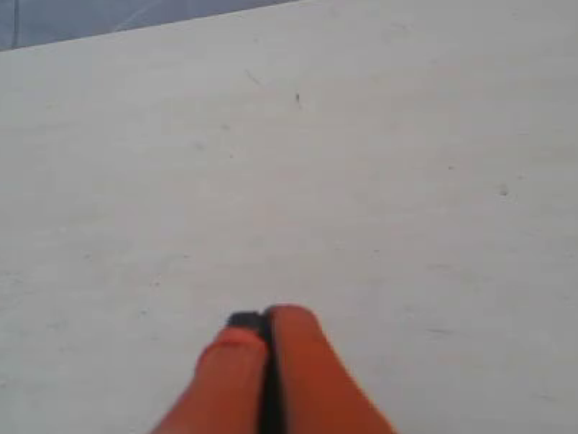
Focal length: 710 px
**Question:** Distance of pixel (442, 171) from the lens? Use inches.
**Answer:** 16.2 inches or so.

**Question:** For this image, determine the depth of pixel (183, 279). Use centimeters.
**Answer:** Roughly 38.8 centimeters from the viewpoint.

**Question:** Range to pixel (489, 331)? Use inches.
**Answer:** 12.6 inches, roughly.

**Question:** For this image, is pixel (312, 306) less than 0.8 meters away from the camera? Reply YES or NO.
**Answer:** YES

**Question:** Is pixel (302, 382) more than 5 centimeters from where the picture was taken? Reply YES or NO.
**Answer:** YES

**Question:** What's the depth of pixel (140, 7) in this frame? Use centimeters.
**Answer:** About 77.6 centimeters.

